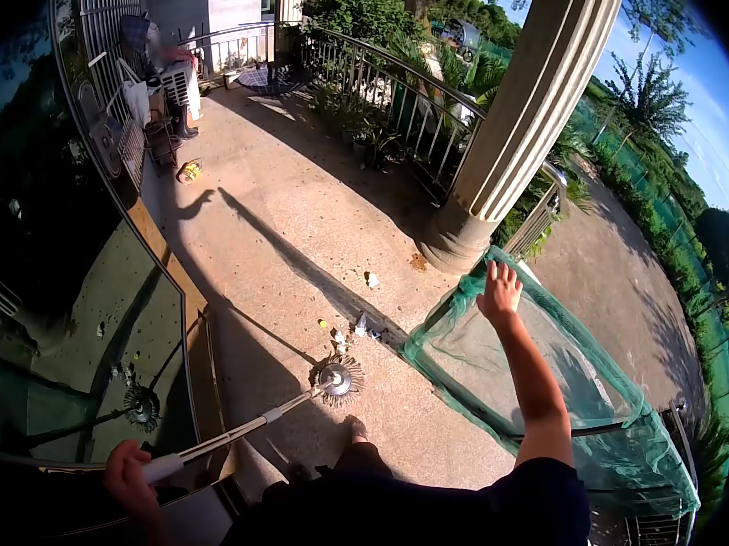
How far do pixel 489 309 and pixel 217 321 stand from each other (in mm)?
1218

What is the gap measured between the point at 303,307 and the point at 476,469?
4.084 feet

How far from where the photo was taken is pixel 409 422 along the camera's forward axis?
1.187m

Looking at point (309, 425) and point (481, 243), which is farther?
point (481, 243)

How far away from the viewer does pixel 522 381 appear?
367mm

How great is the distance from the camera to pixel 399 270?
1604 millimetres

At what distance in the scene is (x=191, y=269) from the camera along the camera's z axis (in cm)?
132.1

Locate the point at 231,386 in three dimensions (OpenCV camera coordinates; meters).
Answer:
(-0.606, 0.522, 1.101)

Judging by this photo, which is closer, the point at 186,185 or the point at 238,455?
the point at 238,455

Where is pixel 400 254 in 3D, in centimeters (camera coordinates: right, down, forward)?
(21.8, -11.0, 166.0)

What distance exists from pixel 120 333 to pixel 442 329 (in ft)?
4.934

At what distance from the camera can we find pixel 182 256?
1.343m

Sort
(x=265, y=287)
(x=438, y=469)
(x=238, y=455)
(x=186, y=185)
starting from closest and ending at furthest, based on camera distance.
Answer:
(x=238, y=455) → (x=438, y=469) → (x=265, y=287) → (x=186, y=185)

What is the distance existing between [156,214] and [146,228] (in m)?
1.131

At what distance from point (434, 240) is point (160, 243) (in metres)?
1.477

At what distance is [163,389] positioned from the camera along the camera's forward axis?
0.945 meters

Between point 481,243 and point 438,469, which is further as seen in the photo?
point 481,243

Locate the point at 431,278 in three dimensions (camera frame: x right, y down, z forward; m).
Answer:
(0.389, 0.034, 1.600)

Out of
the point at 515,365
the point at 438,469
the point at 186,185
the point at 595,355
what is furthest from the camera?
the point at 186,185

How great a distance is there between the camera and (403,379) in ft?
4.241

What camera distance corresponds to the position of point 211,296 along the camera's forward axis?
1.291m

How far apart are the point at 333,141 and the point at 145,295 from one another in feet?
5.754

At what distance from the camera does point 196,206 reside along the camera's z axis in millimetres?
1545
